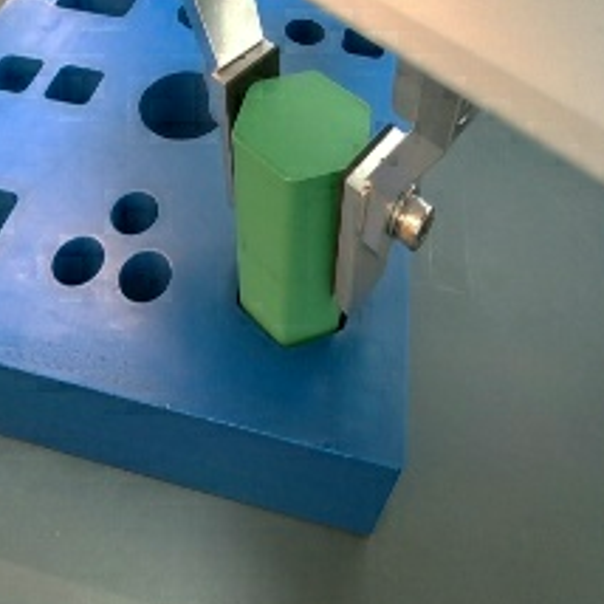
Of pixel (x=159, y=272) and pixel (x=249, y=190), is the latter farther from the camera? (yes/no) no
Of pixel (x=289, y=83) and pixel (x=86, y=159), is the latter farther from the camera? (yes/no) yes
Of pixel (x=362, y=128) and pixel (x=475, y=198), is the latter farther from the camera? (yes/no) yes
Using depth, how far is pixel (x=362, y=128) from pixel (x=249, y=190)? 34 mm
